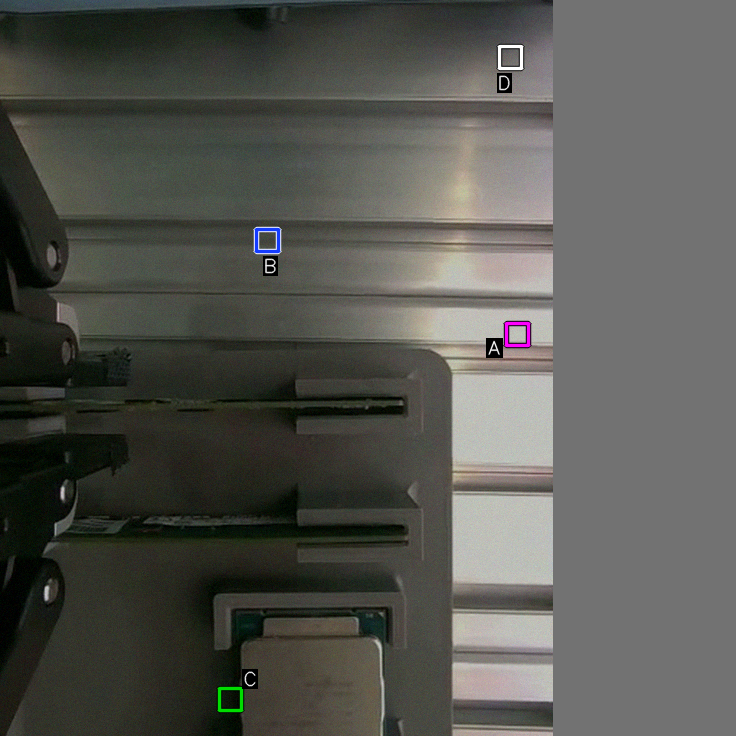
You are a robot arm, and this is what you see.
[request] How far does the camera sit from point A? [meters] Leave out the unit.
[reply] 0.186
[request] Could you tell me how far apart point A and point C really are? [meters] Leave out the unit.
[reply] 0.152
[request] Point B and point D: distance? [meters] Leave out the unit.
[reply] 0.099
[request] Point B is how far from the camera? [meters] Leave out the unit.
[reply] 0.191
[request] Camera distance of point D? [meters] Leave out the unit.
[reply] 0.185
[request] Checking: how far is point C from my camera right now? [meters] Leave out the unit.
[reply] 0.179
